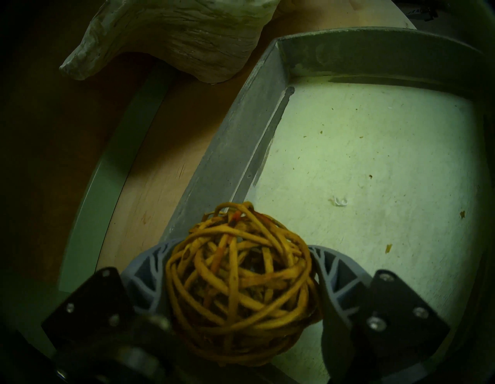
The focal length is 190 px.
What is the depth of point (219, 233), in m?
0.09
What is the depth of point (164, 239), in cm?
12.6
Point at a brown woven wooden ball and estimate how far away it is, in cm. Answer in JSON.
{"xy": [243, 291], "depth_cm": 7.2}
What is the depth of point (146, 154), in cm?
30.4
